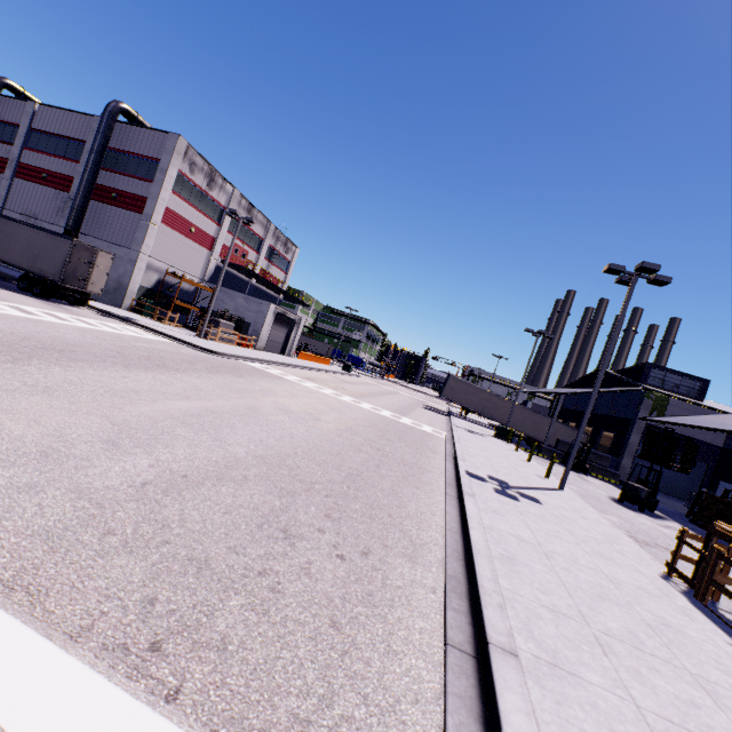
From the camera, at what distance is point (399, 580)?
16.8 feet

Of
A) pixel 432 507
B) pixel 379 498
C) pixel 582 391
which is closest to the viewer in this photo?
pixel 379 498

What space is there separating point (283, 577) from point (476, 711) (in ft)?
7.64

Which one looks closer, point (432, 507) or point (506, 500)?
point (432, 507)

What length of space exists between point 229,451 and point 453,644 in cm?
551

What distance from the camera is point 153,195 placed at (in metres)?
29.8

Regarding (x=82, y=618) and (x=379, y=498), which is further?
(x=379, y=498)

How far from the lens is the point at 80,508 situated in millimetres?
4336

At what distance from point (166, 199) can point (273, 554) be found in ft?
112

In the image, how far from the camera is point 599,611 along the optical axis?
5688 mm

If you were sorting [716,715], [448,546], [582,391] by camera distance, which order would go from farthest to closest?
[582,391], [448,546], [716,715]

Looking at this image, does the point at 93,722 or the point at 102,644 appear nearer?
the point at 93,722

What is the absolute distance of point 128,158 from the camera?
30.9m

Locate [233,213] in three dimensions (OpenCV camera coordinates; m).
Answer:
(-9.81, -11.34, 27.19)

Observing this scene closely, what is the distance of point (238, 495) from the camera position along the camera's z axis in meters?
5.97

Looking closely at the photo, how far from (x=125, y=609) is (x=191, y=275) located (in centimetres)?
3734

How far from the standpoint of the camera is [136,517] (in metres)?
4.52

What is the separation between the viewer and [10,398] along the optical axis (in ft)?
21.9

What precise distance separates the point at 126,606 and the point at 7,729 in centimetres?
108

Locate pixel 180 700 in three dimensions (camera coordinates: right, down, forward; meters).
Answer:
(-1.34, 2.41, 2.64)

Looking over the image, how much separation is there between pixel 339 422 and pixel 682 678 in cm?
1181

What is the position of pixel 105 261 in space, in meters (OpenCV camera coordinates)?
(-16.65, -6.70, 23.42)

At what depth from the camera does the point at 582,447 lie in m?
27.0
